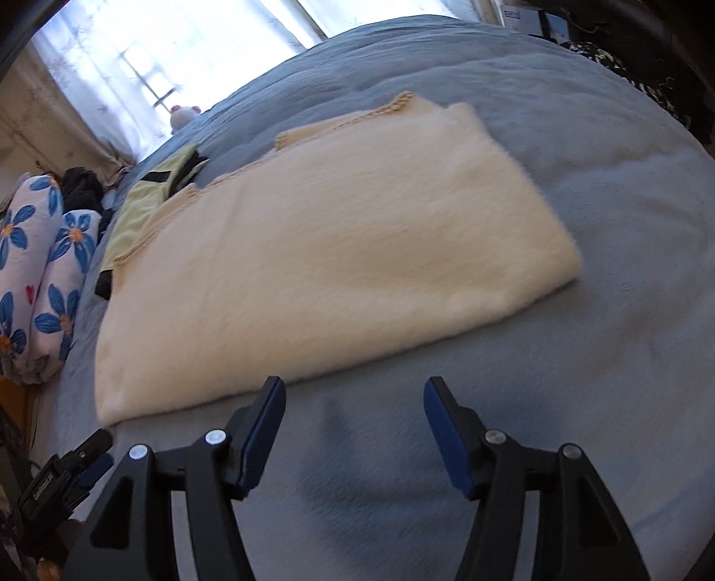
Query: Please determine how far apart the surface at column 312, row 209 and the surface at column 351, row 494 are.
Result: 0.20 metres.
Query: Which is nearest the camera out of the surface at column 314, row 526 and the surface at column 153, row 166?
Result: The surface at column 314, row 526.
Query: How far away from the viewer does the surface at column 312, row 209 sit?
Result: 0.22 metres.
